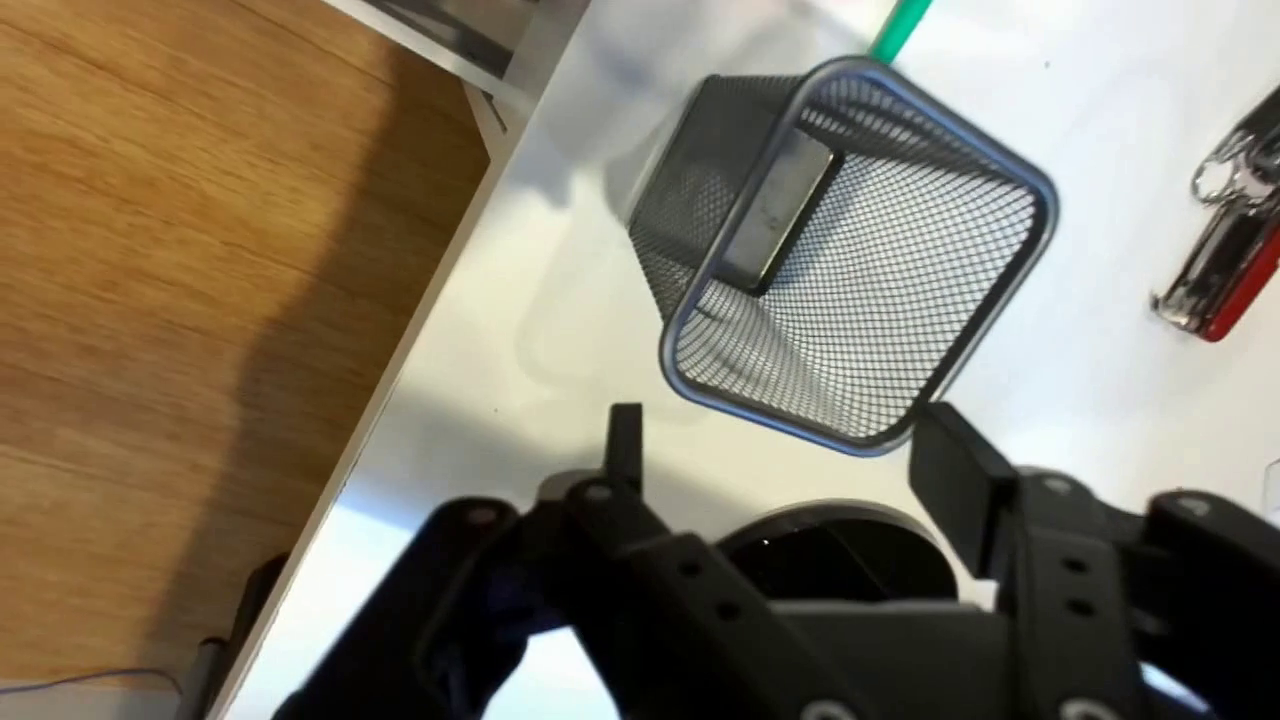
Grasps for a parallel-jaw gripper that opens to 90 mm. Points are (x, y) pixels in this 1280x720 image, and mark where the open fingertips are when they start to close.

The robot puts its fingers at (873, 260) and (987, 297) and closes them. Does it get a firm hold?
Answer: Yes

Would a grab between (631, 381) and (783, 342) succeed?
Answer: No

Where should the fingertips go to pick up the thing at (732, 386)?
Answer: [[638, 112], [760, 244]]

